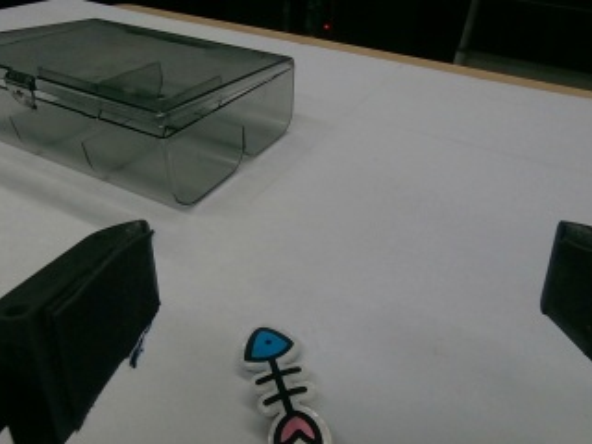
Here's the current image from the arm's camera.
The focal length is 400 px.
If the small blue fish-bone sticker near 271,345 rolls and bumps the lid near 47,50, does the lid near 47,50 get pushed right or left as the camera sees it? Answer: left
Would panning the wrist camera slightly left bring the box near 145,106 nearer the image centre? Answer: yes
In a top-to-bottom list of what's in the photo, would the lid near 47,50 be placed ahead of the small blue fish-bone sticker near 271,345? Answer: yes
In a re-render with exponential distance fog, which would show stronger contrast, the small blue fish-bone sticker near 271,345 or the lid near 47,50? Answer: the small blue fish-bone sticker
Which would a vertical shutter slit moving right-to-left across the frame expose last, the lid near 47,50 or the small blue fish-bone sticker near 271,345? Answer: the lid
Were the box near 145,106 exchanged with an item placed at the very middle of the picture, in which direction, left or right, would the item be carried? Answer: left
